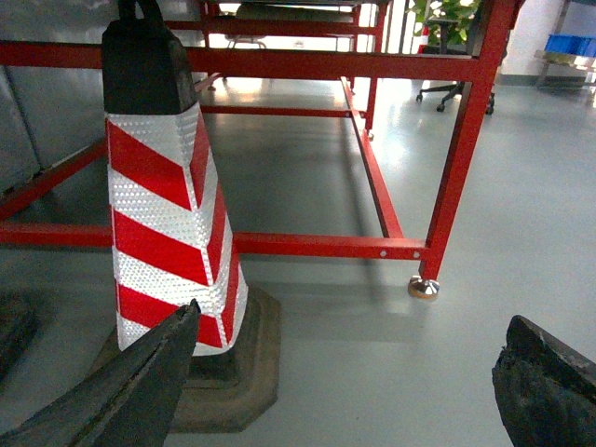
(1) Could you work out the distance between the surface at 233,272 and the surface at 371,107?
A. 150 cm
B. 86 cm
C. 259 cm
Solution: A.
(2) Estimate how far from the lens the surface at 43,166 is.
A. 132 cm
B. 62 cm
Solution: A.
(3) What is the distance between the camera and the surface at 233,272?
A. 234 cm
B. 69 cm
C. 431 cm
D. 127 cm
Solution: B.
(4) how far is the surface at 459,299 from the surface at 448,250 in real life
A. 13 cm
B. 21 cm
C. 35 cm
Solution: B.
(5) How far from the camera would you say the surface at 388,224 is?
A. 209 cm
B. 449 cm
C. 97 cm
D. 968 cm
Solution: C.
